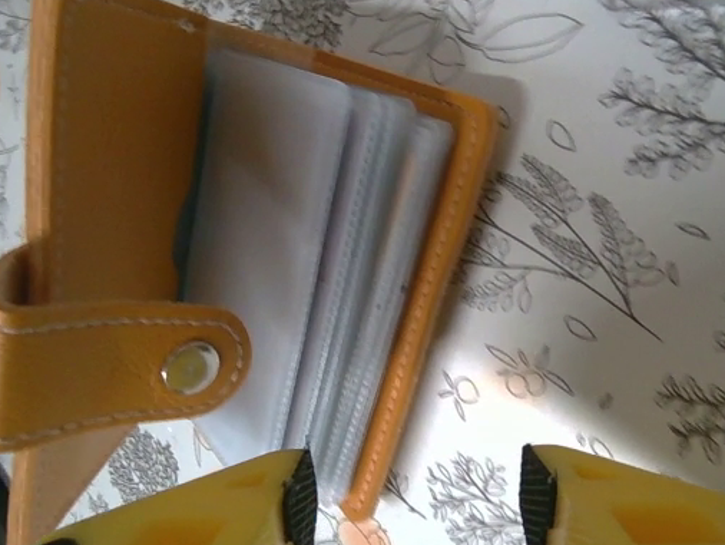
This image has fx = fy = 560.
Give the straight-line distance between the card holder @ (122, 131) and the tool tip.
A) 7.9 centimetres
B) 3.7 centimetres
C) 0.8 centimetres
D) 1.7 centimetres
A) 7.9 centimetres
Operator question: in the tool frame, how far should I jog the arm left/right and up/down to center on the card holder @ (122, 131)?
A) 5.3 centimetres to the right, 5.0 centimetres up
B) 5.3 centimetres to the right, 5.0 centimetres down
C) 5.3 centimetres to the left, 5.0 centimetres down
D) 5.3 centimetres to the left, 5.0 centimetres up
D) 5.3 centimetres to the left, 5.0 centimetres up
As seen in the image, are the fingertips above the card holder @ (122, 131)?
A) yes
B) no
B) no
